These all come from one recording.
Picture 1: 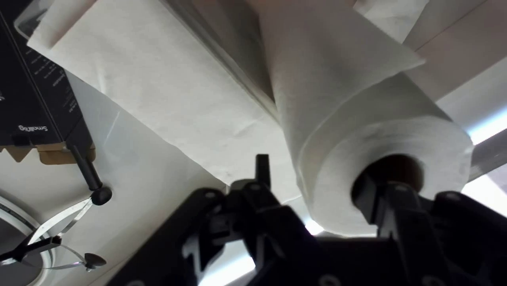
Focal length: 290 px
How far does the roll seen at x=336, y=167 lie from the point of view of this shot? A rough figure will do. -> around 15cm
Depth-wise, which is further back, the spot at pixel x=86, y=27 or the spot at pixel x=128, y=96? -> the spot at pixel x=128, y=96
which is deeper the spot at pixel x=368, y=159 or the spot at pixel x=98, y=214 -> the spot at pixel x=98, y=214
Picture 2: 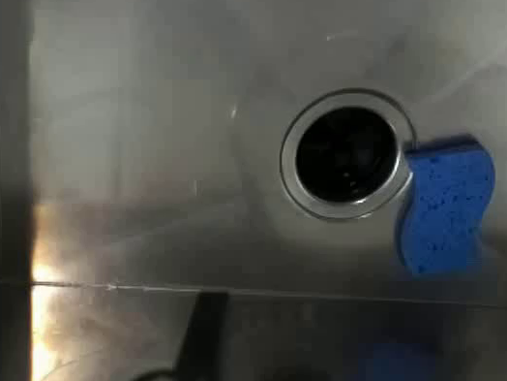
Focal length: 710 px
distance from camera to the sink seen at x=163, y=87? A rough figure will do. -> around 51cm
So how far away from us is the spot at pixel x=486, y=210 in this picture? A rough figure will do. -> around 58cm
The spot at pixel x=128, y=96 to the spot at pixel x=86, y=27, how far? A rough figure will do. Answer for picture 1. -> around 5cm
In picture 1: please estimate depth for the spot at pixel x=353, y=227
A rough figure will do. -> around 17cm
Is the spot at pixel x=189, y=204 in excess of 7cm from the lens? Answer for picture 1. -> yes
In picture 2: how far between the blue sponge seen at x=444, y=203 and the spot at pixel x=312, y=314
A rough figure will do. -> around 14cm
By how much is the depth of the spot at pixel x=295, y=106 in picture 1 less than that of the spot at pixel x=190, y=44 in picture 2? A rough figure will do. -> 32cm
